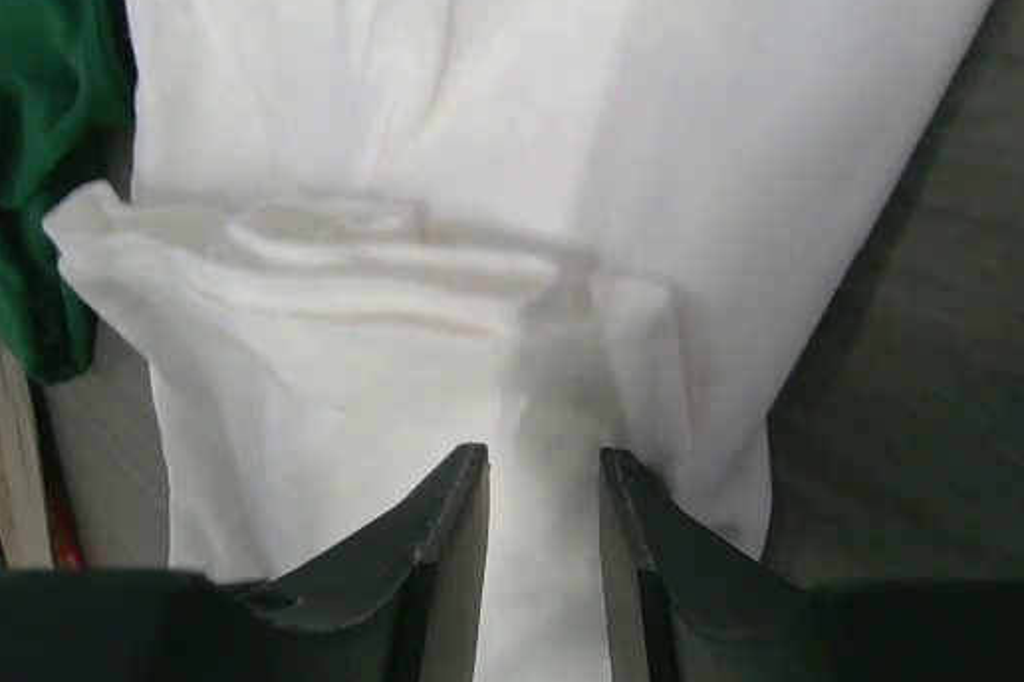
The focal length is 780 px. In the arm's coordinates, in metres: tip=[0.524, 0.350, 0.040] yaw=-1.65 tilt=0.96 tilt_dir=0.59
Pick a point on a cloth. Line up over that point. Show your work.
Cloth: pixel (20, 72)
Where the gripper would land: (562, 456)
Error right in the picture ~ -0.237 m
Error up in the picture ~ 0.099 m
Picture right, in the arm's axes = (cos(yaw), sin(yaw)) = (cos(-1.65), sin(-1.65)) = (-0.079, -0.997)
Picture up, in the arm's axes = (-sin(yaw), cos(yaw)) = (0.997, -0.079)
Move = error right * picture right + error up * picture up = -0.237 * (-0.079, -0.997) + 0.099 * (0.997, -0.079) = (0.117, 0.228) m
Target = tip + move = (0.524, 0.350) + (0.117, 0.228) = (0.641, 0.578) m
Distance to move = sqrt(0.117**2 + 0.228**2) = 0.256 m
Lined up already (within 0.02 m)? 0.256 >= 0.02, so no
